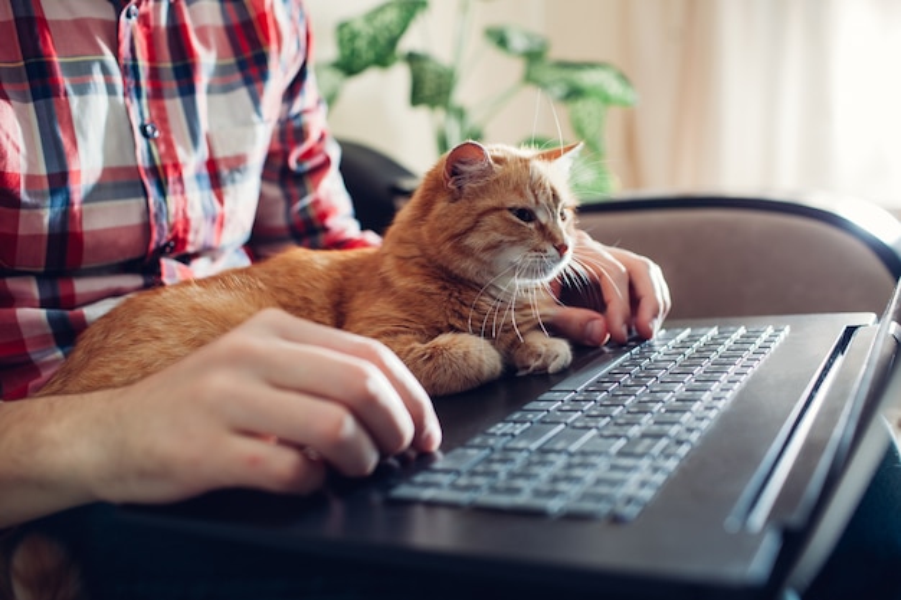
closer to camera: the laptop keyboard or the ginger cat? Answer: Should be the laptop keyboard.
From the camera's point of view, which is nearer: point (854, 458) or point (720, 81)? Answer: Point (854, 458) is in front.
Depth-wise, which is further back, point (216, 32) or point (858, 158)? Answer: It's point (858, 158).
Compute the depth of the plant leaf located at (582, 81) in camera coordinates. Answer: 154.1cm from the camera.
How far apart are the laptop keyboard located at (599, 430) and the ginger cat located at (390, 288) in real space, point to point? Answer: Close to 28.4cm.
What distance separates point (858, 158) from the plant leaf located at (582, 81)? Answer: About 38.1cm apart.
